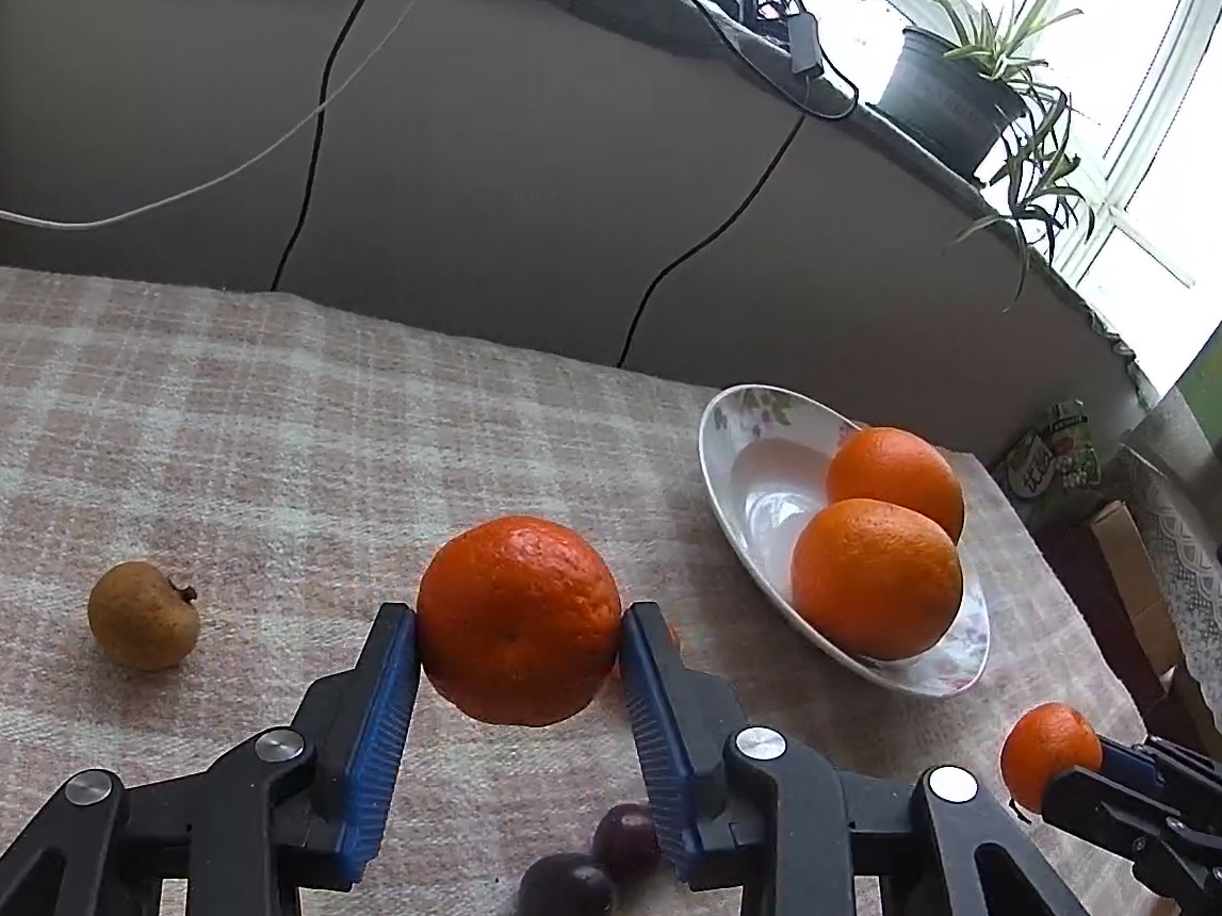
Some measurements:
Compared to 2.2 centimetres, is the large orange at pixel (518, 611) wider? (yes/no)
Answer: Yes
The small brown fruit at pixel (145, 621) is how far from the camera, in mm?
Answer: 135 millimetres
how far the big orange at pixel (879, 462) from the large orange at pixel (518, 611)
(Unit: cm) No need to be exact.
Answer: 23 centimetres
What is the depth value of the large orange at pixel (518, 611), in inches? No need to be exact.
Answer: 4 inches
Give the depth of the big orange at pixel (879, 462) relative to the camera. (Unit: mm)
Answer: 268 millimetres
